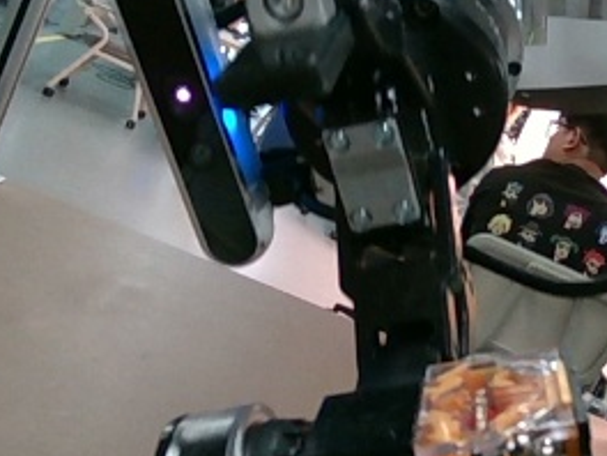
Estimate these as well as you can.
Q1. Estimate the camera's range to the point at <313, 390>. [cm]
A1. about 105.9 cm

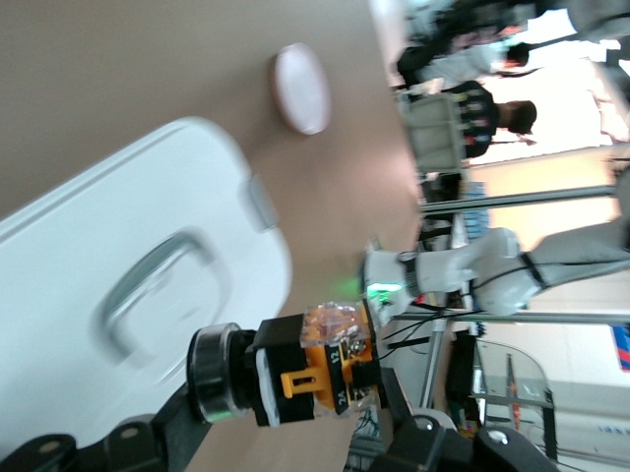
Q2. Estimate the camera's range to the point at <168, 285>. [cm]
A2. about 32.9 cm

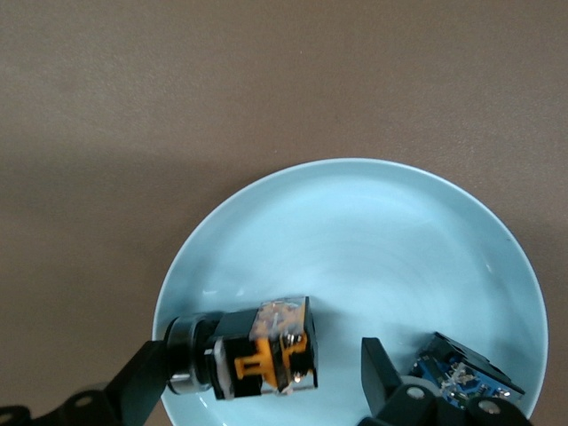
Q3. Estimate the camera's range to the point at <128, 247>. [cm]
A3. about 17.7 cm

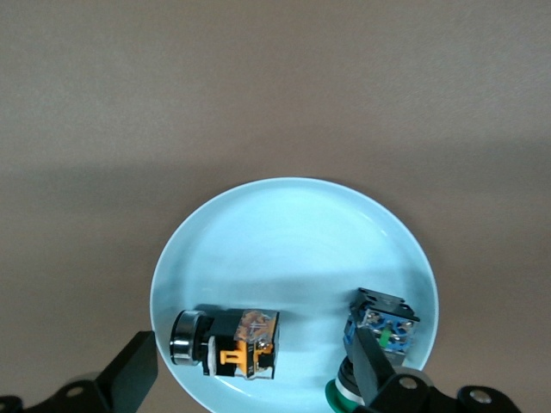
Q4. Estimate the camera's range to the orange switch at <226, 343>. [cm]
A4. about 20.4 cm

